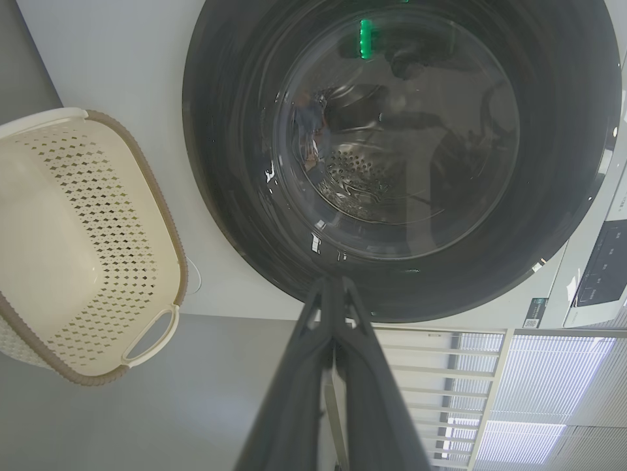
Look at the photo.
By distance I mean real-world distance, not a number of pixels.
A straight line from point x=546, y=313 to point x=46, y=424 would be 70.8cm long.
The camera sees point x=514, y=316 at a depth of 45.4cm.
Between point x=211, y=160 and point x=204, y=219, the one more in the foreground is point x=211, y=160.
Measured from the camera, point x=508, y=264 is 36.2cm away.
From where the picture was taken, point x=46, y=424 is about 43.4cm away.
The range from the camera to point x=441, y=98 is 34.2cm.
